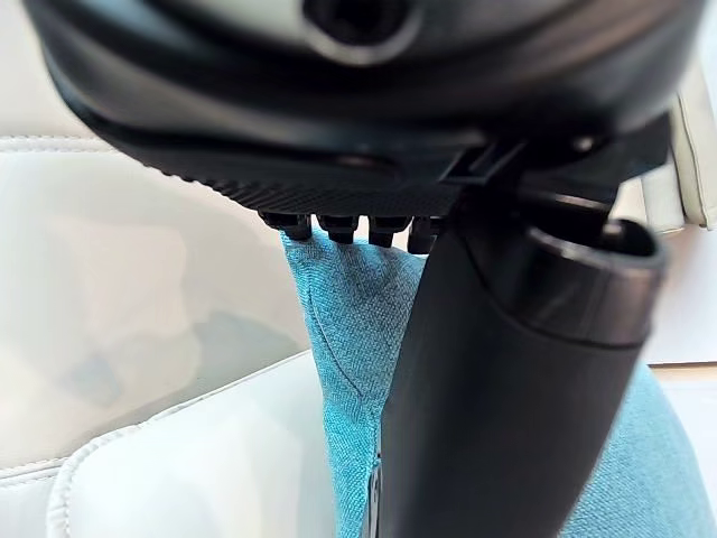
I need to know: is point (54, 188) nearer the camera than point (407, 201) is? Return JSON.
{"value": false}
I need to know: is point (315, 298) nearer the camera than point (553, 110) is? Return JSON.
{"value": false}
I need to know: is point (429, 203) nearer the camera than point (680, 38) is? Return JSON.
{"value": false}
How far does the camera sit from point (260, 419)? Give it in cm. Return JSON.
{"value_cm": 19.9}
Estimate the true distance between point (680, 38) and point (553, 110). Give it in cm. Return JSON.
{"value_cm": 1.8}
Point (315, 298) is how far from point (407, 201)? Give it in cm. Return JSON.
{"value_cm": 7.8}
